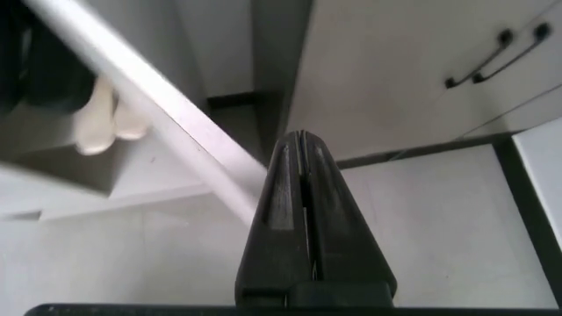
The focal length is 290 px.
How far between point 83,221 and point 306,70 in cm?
95.3

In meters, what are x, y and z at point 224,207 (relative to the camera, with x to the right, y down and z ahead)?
(-0.193, 0.179, 1.002)

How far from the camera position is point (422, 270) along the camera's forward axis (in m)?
1.009

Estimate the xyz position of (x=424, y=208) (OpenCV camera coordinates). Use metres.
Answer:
(0.529, 0.192, 1.053)

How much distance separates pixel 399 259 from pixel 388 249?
5.2 centimetres

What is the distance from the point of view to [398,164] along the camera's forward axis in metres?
1.076

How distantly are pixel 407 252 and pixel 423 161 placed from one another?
0.340 meters

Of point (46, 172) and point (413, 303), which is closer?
point (46, 172)

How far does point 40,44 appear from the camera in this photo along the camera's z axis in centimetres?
39.2

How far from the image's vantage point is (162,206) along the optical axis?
98.2 centimetres

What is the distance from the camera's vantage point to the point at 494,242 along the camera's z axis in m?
1.052

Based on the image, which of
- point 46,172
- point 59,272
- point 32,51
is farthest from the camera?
point 59,272

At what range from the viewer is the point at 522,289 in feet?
3.380

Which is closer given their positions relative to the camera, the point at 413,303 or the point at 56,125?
the point at 56,125

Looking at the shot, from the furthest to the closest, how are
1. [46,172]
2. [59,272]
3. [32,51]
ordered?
[59,272]
[46,172]
[32,51]

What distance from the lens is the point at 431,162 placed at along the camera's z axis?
1.090 metres

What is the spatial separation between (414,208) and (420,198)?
42 mm

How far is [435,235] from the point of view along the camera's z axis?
1.037m

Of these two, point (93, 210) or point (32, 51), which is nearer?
point (32, 51)

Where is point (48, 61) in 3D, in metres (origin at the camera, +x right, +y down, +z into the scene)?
(-0.312, -0.127, 0.387)

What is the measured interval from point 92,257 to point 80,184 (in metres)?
0.368

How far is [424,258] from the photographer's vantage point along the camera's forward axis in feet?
3.340

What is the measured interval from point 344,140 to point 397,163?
0.486 m
